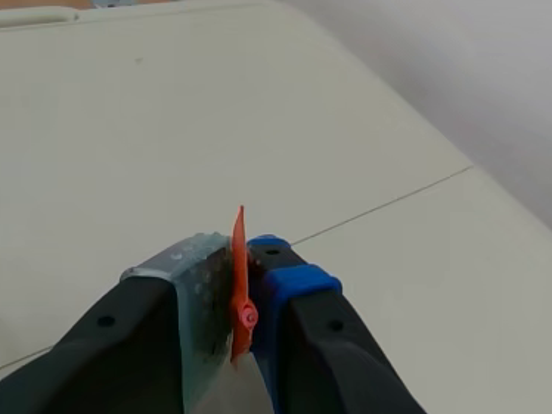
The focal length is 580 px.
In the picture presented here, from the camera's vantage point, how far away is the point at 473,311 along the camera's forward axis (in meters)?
0.372

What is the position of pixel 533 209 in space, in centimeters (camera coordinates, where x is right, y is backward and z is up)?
(27.3, -60.4, -0.3)

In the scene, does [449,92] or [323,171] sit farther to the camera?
[449,92]

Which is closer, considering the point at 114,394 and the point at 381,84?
the point at 114,394

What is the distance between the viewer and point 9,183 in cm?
34.2

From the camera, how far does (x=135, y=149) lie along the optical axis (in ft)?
1.275

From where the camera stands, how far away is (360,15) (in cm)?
70.1

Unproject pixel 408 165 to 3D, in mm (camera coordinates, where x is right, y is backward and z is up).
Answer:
(105, -458, 32)

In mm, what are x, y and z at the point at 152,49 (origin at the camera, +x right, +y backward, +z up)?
(-97, -467, 124)

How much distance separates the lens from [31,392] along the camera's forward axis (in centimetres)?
7.0

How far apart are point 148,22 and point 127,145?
0.149 m

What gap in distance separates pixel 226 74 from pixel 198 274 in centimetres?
38.4

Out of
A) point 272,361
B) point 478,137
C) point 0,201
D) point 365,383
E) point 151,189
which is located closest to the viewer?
point 365,383

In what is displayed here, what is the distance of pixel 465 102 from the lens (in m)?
0.630

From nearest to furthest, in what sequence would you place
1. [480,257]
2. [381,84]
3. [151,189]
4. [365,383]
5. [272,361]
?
[365,383]
[272,361]
[151,189]
[480,257]
[381,84]

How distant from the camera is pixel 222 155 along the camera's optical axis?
407mm

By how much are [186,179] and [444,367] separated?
20.1cm

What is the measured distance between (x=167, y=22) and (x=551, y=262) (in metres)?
0.364

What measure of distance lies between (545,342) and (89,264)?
0.955 feet

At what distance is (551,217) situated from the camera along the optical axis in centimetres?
59.0

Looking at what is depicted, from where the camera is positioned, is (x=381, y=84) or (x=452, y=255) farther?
(x=381, y=84)

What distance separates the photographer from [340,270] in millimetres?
365

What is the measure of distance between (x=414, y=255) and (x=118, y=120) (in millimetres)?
222
